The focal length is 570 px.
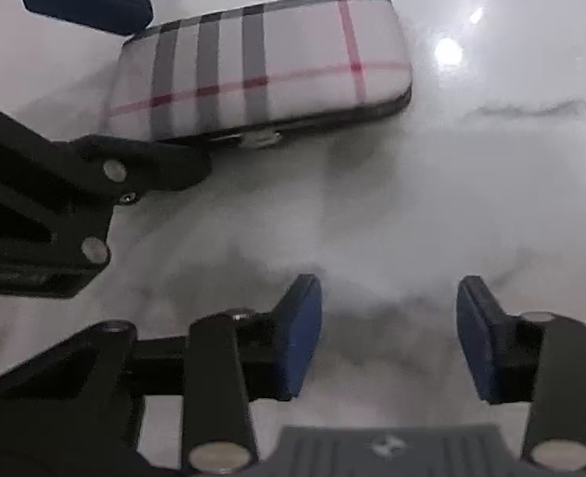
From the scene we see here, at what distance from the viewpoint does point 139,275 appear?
0.190 metres

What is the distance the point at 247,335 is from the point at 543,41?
0.176m

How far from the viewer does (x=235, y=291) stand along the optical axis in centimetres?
18.4

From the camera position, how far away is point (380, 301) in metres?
0.177

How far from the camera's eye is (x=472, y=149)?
194 mm

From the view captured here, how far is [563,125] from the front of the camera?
0.193 metres

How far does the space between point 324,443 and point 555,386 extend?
3.3 cm

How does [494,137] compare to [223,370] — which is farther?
[494,137]

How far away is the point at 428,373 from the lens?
0.167m

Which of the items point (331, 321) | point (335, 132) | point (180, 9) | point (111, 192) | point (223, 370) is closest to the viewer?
point (223, 370)

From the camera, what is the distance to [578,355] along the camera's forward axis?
0.079 meters

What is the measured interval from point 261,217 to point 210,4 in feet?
0.337

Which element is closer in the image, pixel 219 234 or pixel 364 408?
pixel 364 408

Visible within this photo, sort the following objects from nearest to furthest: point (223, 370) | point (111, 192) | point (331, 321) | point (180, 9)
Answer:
point (223, 370) → point (111, 192) → point (331, 321) → point (180, 9)

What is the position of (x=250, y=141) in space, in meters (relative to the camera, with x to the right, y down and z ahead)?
(-0.014, -0.032, 0.191)

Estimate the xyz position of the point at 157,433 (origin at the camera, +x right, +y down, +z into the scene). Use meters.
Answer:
(-0.040, 0.057, 0.161)

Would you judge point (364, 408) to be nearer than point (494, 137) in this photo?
Yes

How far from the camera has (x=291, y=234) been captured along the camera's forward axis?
0.621ft

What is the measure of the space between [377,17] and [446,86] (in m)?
0.038

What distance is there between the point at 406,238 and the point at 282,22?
85 mm

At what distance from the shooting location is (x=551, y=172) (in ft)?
0.612

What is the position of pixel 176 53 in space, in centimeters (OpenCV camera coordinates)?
(-4.2, -6.2, 19.4)

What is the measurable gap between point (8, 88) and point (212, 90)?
0.110 meters
